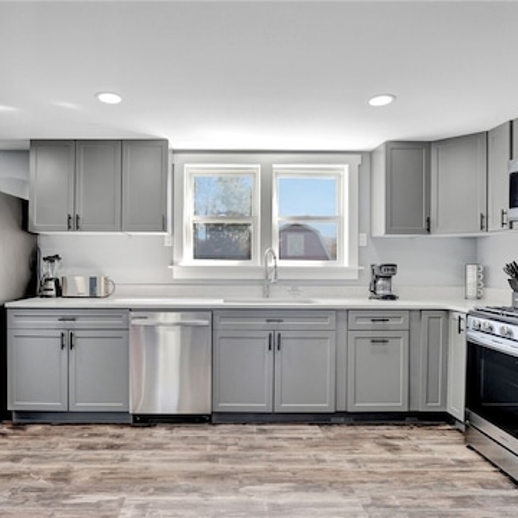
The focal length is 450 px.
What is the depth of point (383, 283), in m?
3.863
